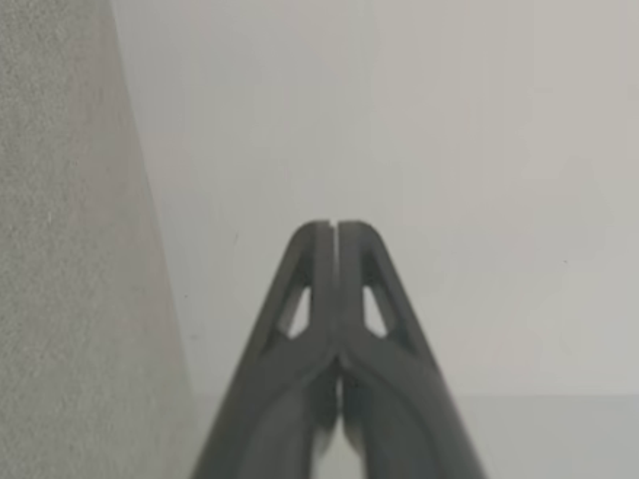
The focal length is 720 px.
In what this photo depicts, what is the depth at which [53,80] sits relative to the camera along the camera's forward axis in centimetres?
26.4

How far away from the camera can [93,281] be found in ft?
1.01

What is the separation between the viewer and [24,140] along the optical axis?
0.25m

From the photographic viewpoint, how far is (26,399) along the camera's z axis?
257mm

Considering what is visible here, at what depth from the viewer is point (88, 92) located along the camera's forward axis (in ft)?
0.97

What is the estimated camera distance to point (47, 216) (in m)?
0.26

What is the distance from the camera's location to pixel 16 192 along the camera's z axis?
0.794 ft
